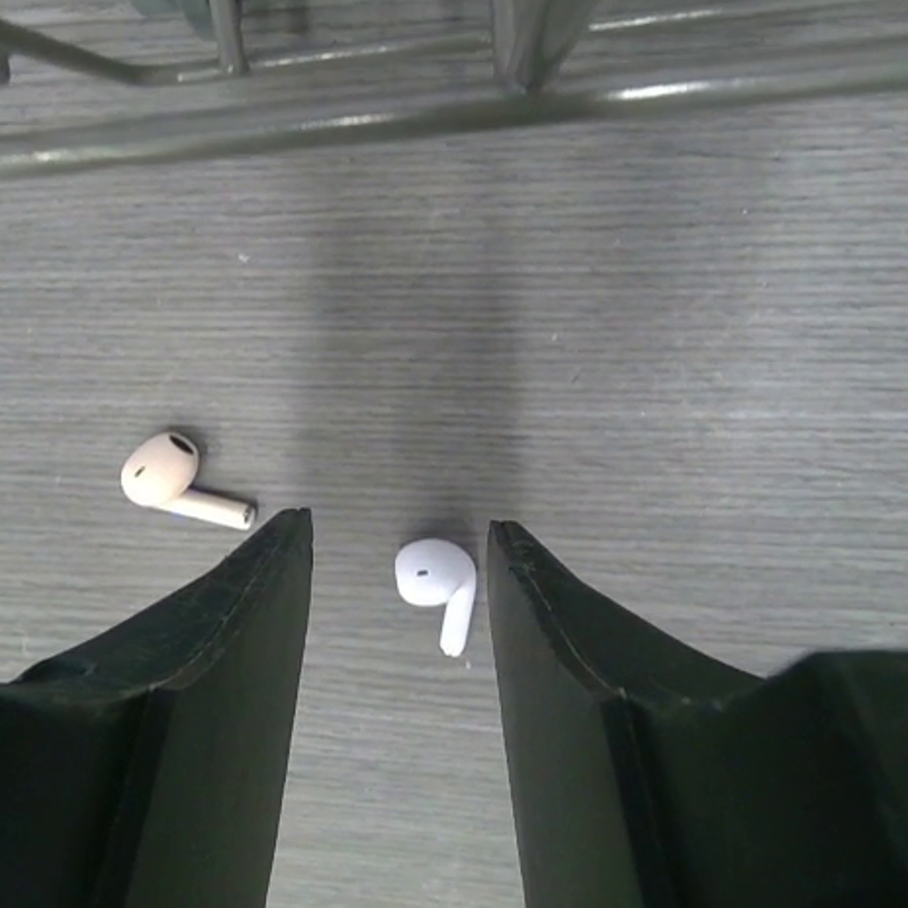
The earbud at (435, 574) is located 27 millimeters from the end effector's fingertips.
